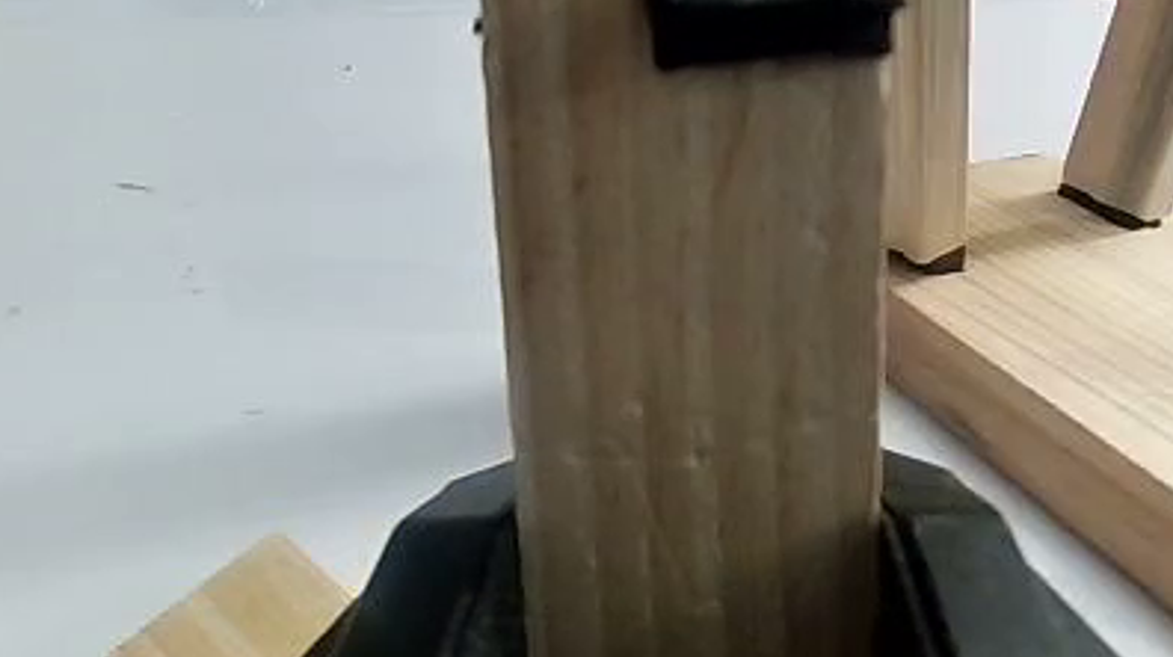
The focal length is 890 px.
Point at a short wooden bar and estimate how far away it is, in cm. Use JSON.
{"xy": [697, 406], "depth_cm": 7.0}
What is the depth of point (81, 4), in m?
0.507
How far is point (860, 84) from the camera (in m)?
0.065
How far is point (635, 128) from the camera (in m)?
0.066
